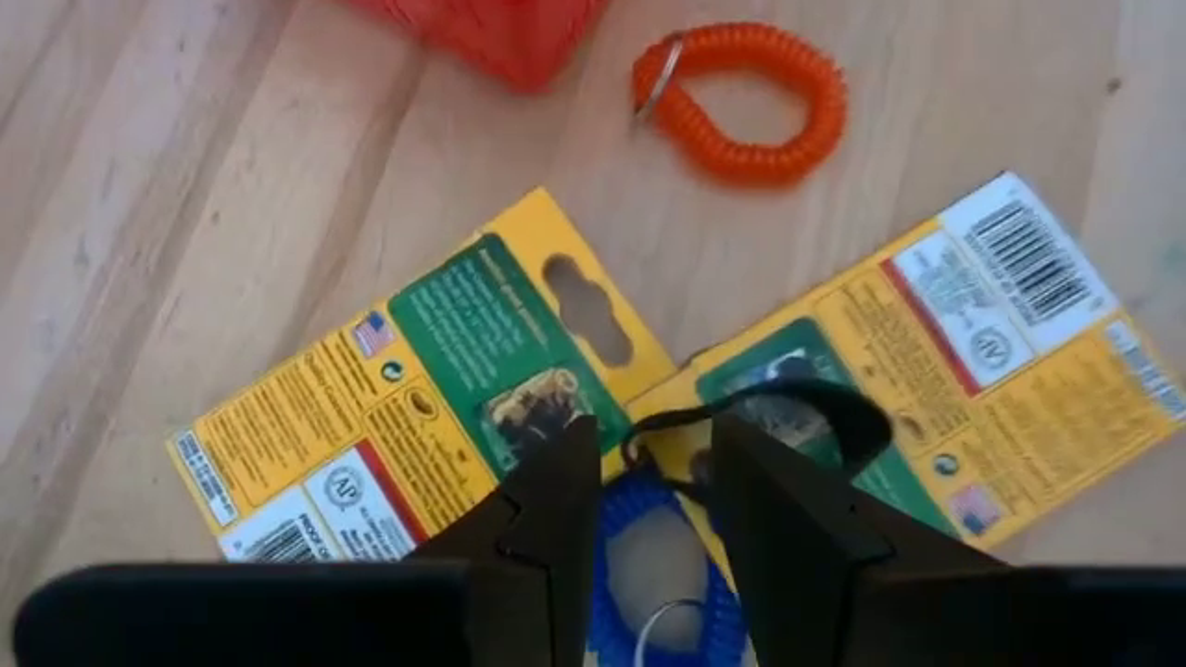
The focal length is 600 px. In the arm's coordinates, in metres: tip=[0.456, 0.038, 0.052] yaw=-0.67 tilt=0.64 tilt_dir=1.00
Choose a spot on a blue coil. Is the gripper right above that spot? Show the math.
Blue coil: pixel (638, 554)
Going straight down, the gripper lands at: (650, 454)
Gap right in the image ≈ -0.003 m
Gap up in the image ≈ -0.023 m
Image right, in the arm's axes = (cos(yaw), sin(yaw)) = (cos(-0.67), sin(-0.67)) = (0.784, -0.621)
Image up, in the arm's axes = (-sin(yaw), cos(yaw)) = (0.621, 0.784)
Move = gap right * image right + gap up * image up = -0.003 * (0.784, -0.621) + (-0.023) * (0.621, 0.784) = (-0.017, -0.016) m
Goal = tip + move = (0.456, 0.038) + (-0.017, -0.016) = (0.439, 0.022) m
Distance to move = sqrt((-0.017)^2 + (-0.016)^2) = 0.023 m
Lined up (within 0.02 m)? 0.023 >= 0.02, so no
